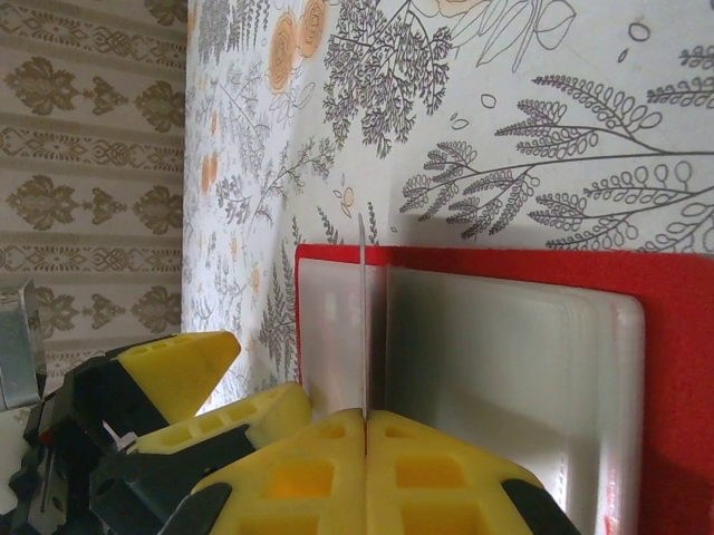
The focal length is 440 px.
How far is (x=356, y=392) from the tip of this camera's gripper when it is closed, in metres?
0.043

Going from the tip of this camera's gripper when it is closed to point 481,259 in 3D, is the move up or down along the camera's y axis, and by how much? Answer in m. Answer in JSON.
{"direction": "up", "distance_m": 0.037}

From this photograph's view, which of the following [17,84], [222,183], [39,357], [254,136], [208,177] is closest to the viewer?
[39,357]

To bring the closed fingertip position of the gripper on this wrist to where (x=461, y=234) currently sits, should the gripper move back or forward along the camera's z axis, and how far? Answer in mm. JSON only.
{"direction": "forward", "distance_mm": 19}

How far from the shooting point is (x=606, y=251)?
7.9 cm

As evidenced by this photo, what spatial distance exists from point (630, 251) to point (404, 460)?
53mm

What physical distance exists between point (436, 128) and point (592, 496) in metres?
0.093

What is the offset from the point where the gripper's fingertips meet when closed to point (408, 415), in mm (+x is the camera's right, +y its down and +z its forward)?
(13, 6, 29)

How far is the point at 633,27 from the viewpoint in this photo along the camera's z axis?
7.5cm

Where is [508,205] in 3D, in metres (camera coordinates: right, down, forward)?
(0.034, -0.014, 0.099)

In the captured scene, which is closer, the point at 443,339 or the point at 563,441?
the point at 563,441

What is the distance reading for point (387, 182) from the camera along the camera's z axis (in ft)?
0.466

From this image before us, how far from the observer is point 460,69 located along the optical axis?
4.43 inches

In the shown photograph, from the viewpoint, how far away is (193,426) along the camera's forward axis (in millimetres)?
151

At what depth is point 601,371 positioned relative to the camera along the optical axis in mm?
71

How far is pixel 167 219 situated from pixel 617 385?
63.3cm

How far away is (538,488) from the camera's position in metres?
0.061

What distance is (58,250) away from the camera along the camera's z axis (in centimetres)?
55.0

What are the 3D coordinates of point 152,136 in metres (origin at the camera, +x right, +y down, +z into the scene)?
(-0.284, -0.179, 0.591)

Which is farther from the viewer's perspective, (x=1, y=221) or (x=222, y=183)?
(x=1, y=221)

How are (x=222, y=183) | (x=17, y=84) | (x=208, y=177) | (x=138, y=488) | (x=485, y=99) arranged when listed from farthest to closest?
(x=17, y=84)
(x=208, y=177)
(x=222, y=183)
(x=138, y=488)
(x=485, y=99)

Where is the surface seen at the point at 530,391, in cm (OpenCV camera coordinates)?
(3.3, 2.4, 8.4)

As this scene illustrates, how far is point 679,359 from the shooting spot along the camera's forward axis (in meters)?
0.064

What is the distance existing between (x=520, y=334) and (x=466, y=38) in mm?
76

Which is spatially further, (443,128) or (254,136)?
(254,136)

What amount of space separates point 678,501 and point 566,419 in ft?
0.060
